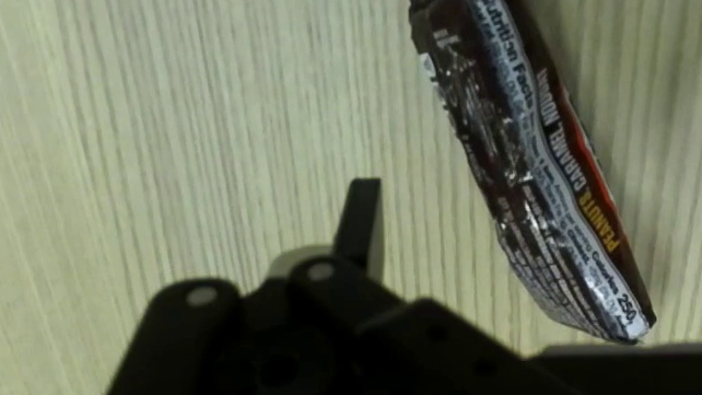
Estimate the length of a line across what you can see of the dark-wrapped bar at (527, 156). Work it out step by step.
True size ≈ 3.5 cm
Edges: (475, 179), (584, 132)
Size in pixels = √((584 − 475)² + (179 − 132)²) = 119 px
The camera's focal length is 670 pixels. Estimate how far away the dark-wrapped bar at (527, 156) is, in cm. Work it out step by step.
Distance = focal length × true size ÷ size in pixels = 670 × 3.5 ÷ 119 = 19.7 cm
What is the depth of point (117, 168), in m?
0.244
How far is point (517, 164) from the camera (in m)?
0.184
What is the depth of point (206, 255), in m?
0.252
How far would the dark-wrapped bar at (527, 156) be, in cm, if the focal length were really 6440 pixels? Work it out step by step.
Distance = focal length × true size ÷ size in pixels = 6440 × 3.5 ÷ 119 = 189.4 cm
